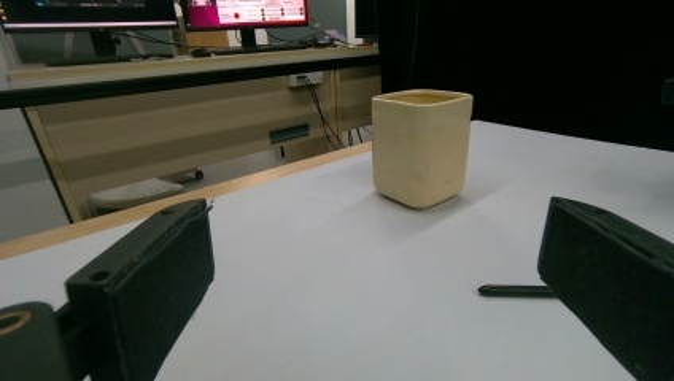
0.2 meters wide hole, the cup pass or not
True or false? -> true
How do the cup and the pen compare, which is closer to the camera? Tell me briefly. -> For the cup versus the pen, closer to the camera is the pen.
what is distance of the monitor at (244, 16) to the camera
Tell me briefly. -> Measured from the camera, the monitor at (244, 16) is 1.634 meters away.
